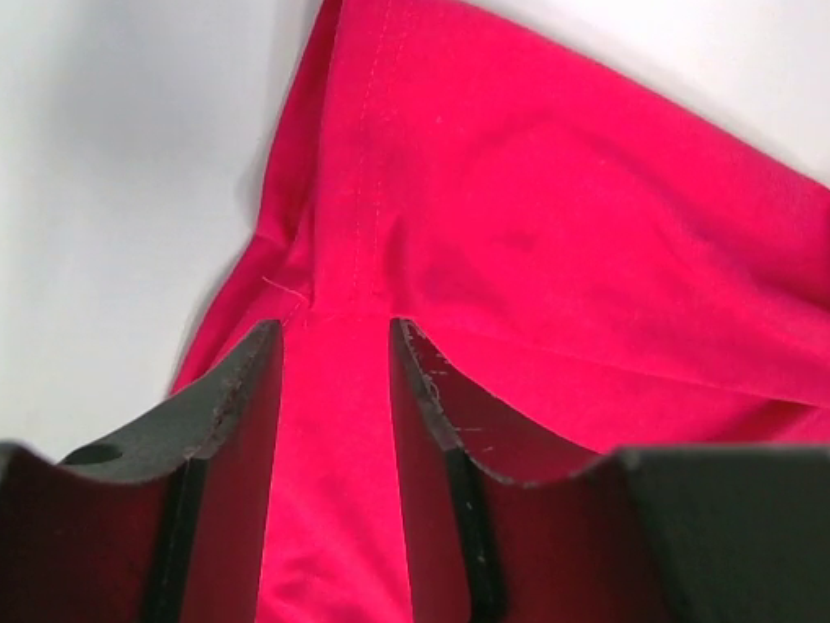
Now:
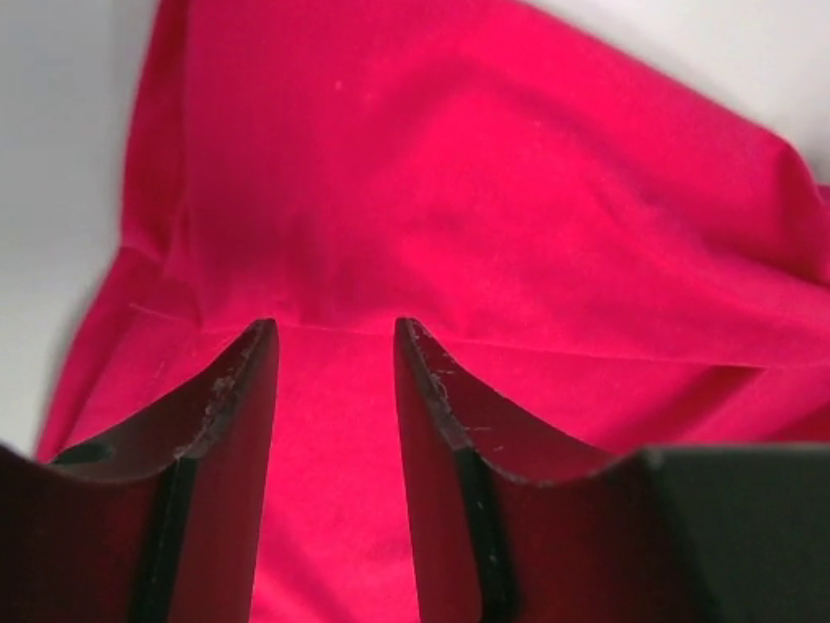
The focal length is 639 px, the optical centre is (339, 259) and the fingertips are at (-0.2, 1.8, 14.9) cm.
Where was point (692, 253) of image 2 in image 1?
[743, 288]
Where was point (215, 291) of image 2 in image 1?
[326, 277]
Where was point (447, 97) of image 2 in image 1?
[526, 134]
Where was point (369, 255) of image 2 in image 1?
[454, 260]
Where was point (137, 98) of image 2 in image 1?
[281, 119]
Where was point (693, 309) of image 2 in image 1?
[745, 341]
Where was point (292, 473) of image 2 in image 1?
[372, 450]
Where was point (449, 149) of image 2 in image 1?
[526, 178]
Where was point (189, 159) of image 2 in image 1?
[317, 169]
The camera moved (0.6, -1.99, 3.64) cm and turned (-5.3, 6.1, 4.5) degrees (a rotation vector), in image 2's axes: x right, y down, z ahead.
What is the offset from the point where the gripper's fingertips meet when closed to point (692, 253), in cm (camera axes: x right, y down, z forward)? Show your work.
In image 1: (743, 288)
Lens distortion: small
Corrected for the turn = (743, 288) rotated by (5.3, -6.1, -4.5) degrees = (653, 201)
Shift in y = 201 - 253 = -52 px
Pixels from centre = 201 - 259 = -58 px
Depth = (focal length × move down - pixels from centre × move ahead) / shift = (639 × (-1.99) - (-58) × 3.64) / (-52) = (-1271.61 - (-211.12)) / (-52) = -1060.49 / (-52) = 20.4 cm
Right of the camera = (x - centre x) × depth / focal length = (692 - 339) × 20.4 / 639 = 11.3 cm
Down from the camera = (y - centre y) × depth / focal length = (253 - 259) × 20.4 / 639 = -0.2 cm
Offset = (right, down, depth) - fingertips = (11.3, -0.2, 20.4) - (-0.2, 1.8, 14.9) = (11.5, -2.0, 5.5) cm
If I closed now, would that point be between the fingertips? no
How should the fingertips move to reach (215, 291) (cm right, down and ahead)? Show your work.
In image 1: (326, 277)
Lens distortion: small
Corrected for the turn = (326, 277) rotated by (5.3, -6.1, -4.5) degrees = (257, 221)
Shift in y = 221 - 291 = -70 px
Pixels from centre = 221 - 259 = -38 px
Depth = (focal length × move down - pixels from centre × move ahead) / shift = (639 × (-1.99) - (-38) × 3.64) / (-70) = (-1271.61 - (-138.32)) / (-70) = -1133.29 / (-70) = 16.2 cm
Right of the camera = (x - centre x) × depth / focal length = (215 - 339) × 16.2 / 639 = -3.1 cm
Down from the camera = (y - centre y) × depth / focal length = (291 - 259) × 16.2 / 639 = 0.8 cm
Offset = (right, down, depth) - fingertips = (-3.1, 0.8, 16.2) - (-0.2, 1.8, 14.9) = (-2.9, -1.0, 1.3) cm
If I closed now, would that point be between the fingertips? maybe
